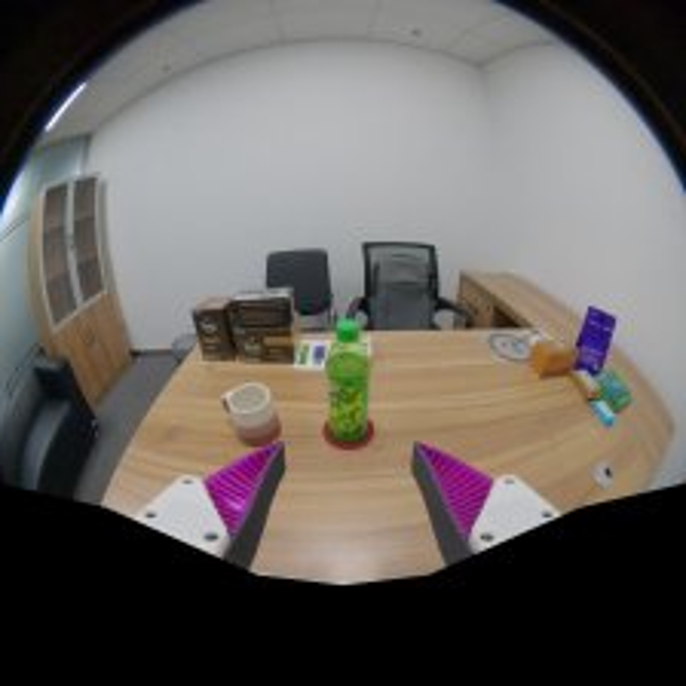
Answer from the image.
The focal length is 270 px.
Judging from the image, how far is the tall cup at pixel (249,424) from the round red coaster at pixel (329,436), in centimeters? approximately 13.3 cm
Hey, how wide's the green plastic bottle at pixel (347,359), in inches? approximately 1.9 in
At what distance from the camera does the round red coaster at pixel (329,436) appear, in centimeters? approximately 42.7 cm
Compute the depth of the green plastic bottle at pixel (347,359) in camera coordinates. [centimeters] approximately 34.2 cm
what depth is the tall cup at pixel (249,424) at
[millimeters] approximately 387 mm
